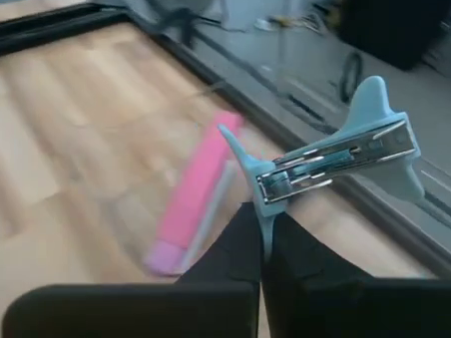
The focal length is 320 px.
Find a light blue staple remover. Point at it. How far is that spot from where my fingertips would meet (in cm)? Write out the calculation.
Where the fingertips would meet: pixel (258, 215), depth ≈ 10.9 cm
Light blue staple remover: pixel (372, 150), depth ≈ 9.1 cm
Forward = object depth - fingertip depth = 9.1 - 10.9 = -1.8 cm
Right of the fingertips ≈ 3.0 cm
Down from the fingertips ≈ -2.2 cm
Total distance = √(forward² + right² + down²) = √((-1.8)² + 3.0² + (-2.2)²) = 4.1 cm
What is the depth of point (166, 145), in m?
0.42
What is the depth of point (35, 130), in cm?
42.0
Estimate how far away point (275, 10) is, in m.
2.78
